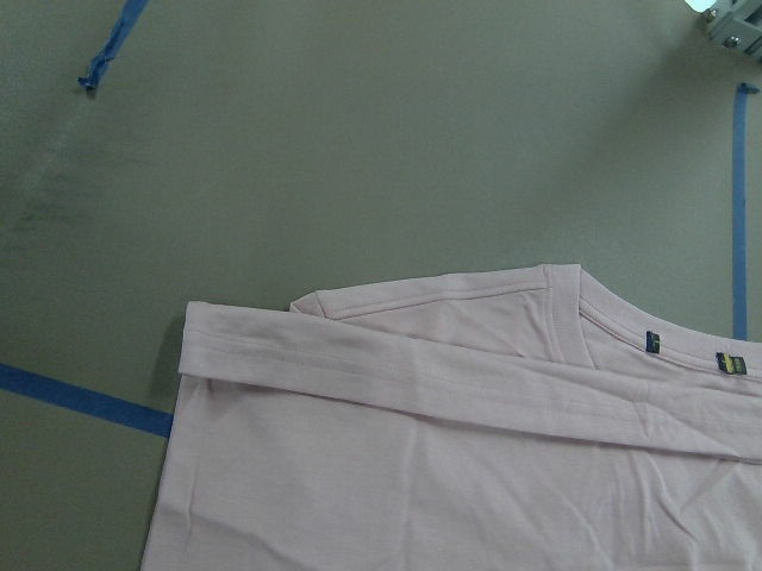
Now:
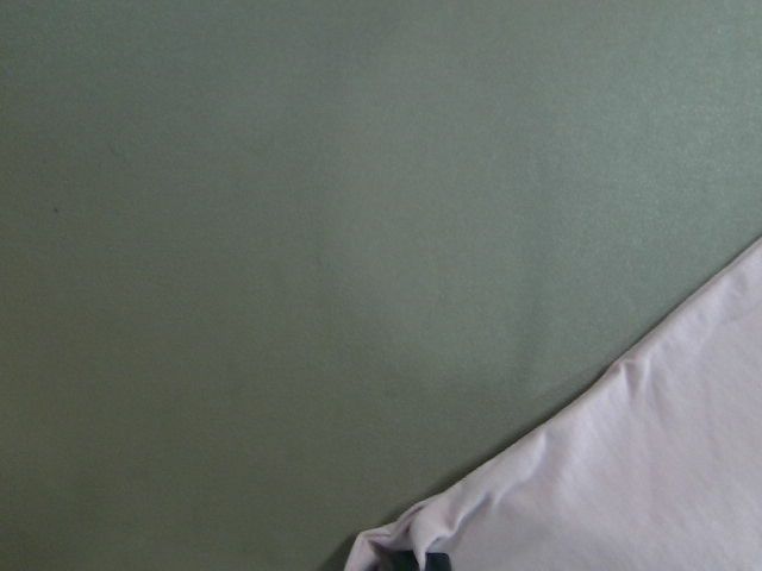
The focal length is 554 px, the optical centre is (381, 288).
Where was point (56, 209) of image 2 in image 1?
out of view
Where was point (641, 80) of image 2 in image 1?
out of view
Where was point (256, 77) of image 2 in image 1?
out of view
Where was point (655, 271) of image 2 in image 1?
out of view
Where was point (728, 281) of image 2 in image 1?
out of view
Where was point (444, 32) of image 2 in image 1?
out of view
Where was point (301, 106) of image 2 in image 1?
out of view
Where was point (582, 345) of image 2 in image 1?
out of view
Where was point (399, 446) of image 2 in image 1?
out of view
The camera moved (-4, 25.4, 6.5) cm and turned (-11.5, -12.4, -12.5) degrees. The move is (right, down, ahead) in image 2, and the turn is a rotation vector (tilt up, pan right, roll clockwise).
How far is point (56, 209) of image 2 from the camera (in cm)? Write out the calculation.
In image 1: out of view, so can't triangulate
Depth ≈ 16.7 cm
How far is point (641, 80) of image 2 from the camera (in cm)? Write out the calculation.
In image 1: out of view, so can't triangulate
Depth ≈ 18.5 cm
